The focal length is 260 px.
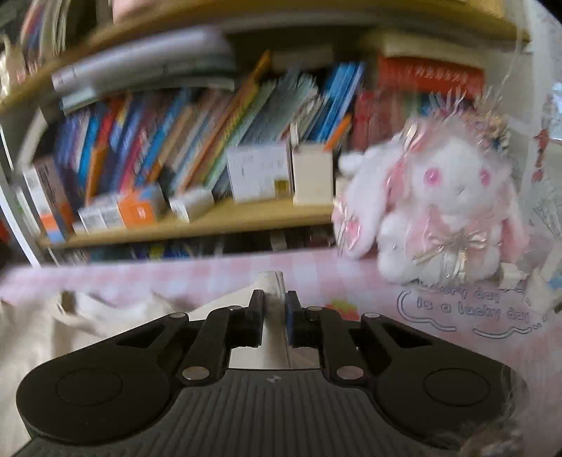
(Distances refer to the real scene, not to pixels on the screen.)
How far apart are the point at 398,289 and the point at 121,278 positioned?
0.349 meters

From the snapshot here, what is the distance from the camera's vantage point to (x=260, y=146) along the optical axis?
33.0cm

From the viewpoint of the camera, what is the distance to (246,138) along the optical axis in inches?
13.49

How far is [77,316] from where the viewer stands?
24.8 centimetres

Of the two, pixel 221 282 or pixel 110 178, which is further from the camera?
pixel 110 178

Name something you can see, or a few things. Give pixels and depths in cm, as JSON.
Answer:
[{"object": "beige garment", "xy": [270, 281], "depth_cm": 14.2}]

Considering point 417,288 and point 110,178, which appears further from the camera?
point 110,178

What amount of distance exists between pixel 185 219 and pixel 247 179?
0.101m

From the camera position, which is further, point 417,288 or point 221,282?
point 221,282

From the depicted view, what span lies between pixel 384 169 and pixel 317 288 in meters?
0.141

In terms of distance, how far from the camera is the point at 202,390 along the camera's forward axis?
50 millimetres

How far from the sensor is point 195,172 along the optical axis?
1.206 ft

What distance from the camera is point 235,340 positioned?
0.088 meters

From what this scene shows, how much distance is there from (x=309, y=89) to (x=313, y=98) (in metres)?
0.014

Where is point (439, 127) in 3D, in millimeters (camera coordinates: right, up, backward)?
(162, 103, -200)

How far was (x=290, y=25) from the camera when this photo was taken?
29.0 cm

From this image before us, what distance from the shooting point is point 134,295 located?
0.289 metres

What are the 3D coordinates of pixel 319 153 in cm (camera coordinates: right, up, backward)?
(5.8, 9.9, -31.0)
